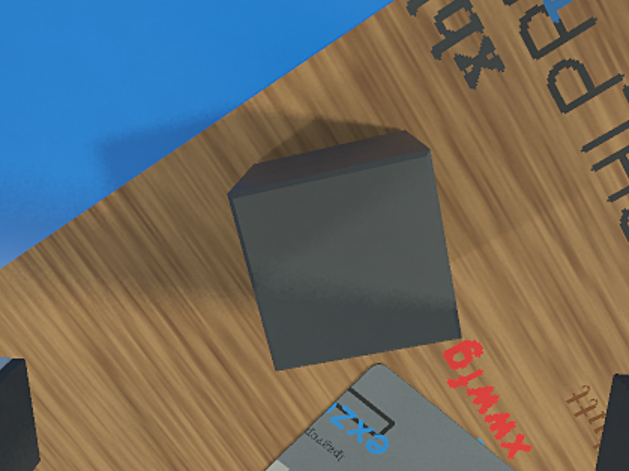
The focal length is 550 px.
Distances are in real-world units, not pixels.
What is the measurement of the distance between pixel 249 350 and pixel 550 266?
0.085 meters

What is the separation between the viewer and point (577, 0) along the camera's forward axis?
0.427ft

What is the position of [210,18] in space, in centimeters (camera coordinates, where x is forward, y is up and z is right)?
(13.4, 5.3, -2.5)

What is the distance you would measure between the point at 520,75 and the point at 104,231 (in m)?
0.115

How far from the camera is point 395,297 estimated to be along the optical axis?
0.361 ft

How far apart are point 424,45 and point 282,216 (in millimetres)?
60

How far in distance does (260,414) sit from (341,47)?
0.106 meters

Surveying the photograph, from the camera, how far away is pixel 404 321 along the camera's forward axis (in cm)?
11.2

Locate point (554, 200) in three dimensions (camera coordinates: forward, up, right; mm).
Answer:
(143, 9, 61)

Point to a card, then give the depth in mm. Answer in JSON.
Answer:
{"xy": [401, 465], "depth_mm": 166}

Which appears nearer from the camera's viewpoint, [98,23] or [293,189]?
[293,189]

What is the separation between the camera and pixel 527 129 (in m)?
0.139

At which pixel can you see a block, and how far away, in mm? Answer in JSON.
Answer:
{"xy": [347, 251], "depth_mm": 108}

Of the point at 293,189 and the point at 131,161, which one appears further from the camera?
the point at 131,161

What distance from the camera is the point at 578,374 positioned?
0.514ft

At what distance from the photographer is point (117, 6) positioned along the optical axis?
13.4 centimetres

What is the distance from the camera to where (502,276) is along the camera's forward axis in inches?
5.89

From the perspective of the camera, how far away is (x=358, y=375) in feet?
0.523
